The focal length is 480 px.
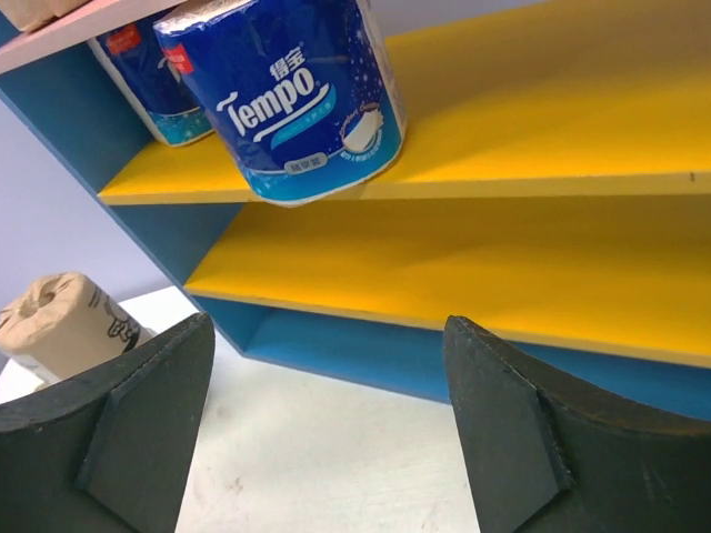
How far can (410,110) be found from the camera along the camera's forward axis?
1.038 feet

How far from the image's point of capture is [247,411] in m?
0.55

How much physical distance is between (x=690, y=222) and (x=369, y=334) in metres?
0.32

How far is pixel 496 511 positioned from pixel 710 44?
0.863 feet

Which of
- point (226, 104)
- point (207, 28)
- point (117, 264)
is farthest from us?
point (117, 264)

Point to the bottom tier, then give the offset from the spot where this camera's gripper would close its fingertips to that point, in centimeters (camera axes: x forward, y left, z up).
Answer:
[537,267], offset (21.2, -14.3, 1.8)

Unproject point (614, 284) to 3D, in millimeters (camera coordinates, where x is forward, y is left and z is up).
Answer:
(327, -173, -12)

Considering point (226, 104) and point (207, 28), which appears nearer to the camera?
point (207, 28)

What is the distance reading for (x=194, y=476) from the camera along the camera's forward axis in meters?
0.52

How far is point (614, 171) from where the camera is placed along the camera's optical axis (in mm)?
214

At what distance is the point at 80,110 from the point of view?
0.41 metres

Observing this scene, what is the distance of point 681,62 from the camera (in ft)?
0.81

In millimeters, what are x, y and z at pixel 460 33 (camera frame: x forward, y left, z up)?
(369, -80, 178)

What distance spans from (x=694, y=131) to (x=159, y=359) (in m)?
0.23

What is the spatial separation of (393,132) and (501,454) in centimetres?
21.1

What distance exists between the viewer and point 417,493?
42.3cm

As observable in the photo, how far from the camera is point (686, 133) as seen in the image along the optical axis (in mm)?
213

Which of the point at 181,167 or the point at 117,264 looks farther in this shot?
the point at 117,264
